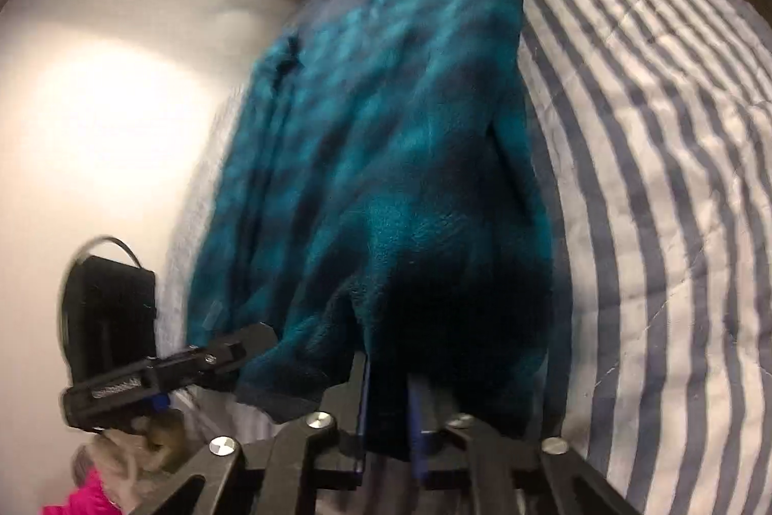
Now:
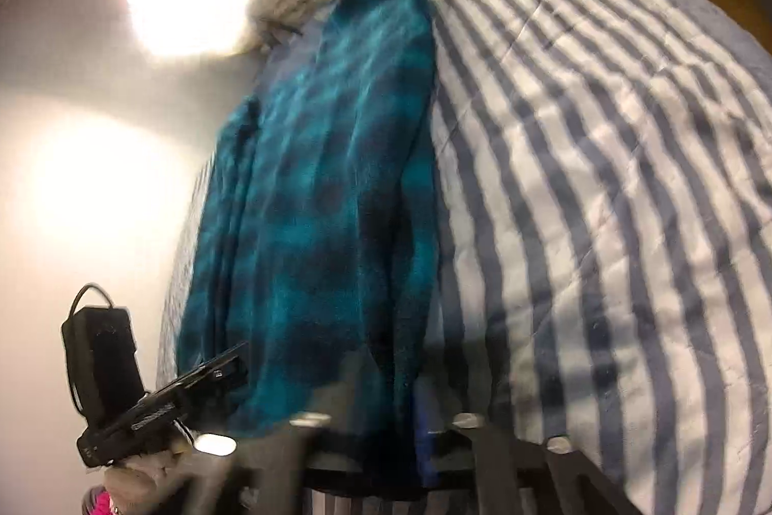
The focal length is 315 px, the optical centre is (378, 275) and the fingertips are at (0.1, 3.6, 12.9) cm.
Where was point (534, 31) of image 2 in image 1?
[637, 22]
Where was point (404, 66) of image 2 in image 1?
[496, 14]
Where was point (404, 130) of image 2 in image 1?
[494, 78]
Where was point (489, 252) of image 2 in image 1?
[602, 233]
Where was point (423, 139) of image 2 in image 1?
[514, 95]
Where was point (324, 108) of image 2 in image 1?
[388, 46]
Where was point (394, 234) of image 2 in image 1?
[483, 188]
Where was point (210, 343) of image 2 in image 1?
[229, 287]
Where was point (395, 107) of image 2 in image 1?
[488, 52]
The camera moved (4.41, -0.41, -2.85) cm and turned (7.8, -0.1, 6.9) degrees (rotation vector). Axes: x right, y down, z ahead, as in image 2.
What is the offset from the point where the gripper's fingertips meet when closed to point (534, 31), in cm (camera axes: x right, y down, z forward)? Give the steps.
Match in image 1: (637, 22)
Lens distortion: too large to triangulate
Estimated depth ~ 13.5 cm
Right of the camera ~ 9.9 cm
Down from the camera ~ -15.4 cm
From the fingertips = (right, down, depth) - fingertips = (9.9, -15.4, 13.5) - (0.1, 3.6, 12.9) = (9.8, -19.0, 0.6) cm
Is that point where the fingertips would close? no
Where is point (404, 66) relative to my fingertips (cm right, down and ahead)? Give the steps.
Match in image 1: (496, 14)
Lens distortion: too large to triangulate
Estimated depth ~ 19.2 cm
Right of the camera ~ 1.8 cm
Down from the camera ~ -15.2 cm
From the fingertips = (right, down, depth) - fingertips = (1.8, -15.2, 19.2) - (0.1, 3.6, 12.9) = (1.7, -18.8, 6.3) cm
Is that point where the fingertips would close? no
